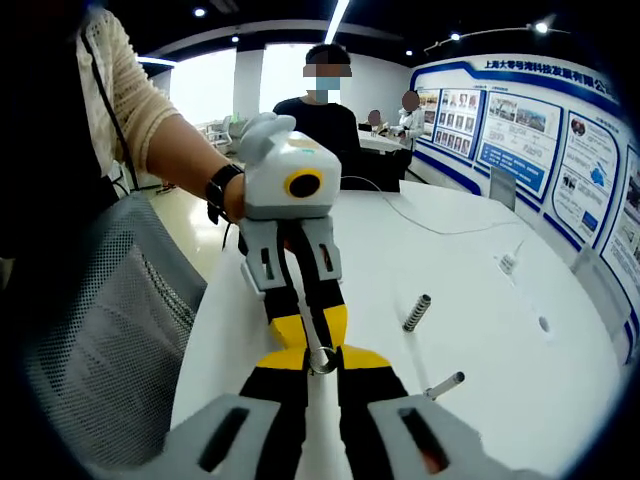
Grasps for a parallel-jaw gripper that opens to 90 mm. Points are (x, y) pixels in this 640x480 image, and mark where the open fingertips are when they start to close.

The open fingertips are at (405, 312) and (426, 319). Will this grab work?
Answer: Yes

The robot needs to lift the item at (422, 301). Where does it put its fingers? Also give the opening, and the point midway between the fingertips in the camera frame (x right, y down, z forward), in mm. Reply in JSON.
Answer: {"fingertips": [[404, 307], [427, 322]], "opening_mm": 34, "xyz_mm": [108, 79, 222]}

